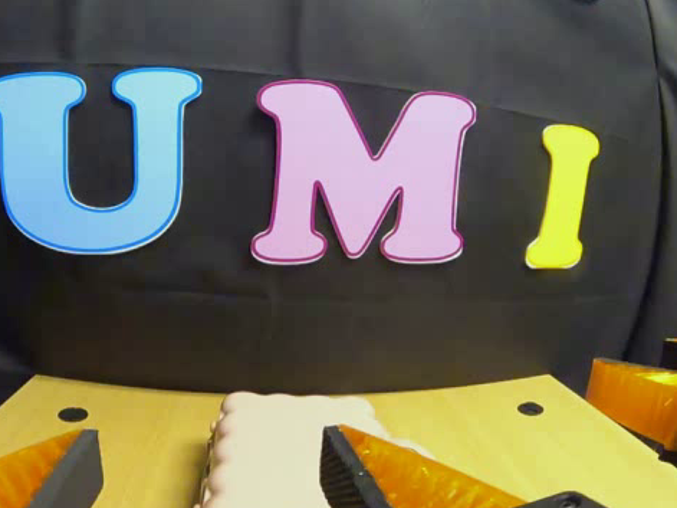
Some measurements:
(1) Using depth, how far is the small pale pink suitcase at (x=269, y=494) from point (x=385, y=393)? Use centimeters. Return JSON.
Solution: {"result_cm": 48.4}
(2) Using depth, how far is point (x=479, y=156) from point (x=406, y=74)? Use centimeters. Return JSON.
Solution: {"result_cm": 19.1}
(3) Using depth, how far is point (x=351, y=275) from point (x=515, y=184)? Use centimeters. Return JSON.
Solution: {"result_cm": 33.3}
(4) Using depth, how far is point (x=564, y=196) from point (x=483, y=456)? Use centimeters. Return JSON.
Solution: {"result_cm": 52.3}
(5) the depth at point (x=564, y=196)? Use centimeters. Return JSON.
Solution: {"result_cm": 77.5}
(6) Is the separation between the small pale pink suitcase at (x=269, y=494) and the camera under 27 centimeters? Return JSON.
Solution: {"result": false}
(7) Is it point (x=385, y=393) or point (x=483, y=456) that's farther from the camera? Return JSON.
Solution: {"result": "point (x=385, y=393)"}
(8) More than 55 centimeters between the camera and point (x=515, y=184)? Return JSON.
Solution: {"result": true}
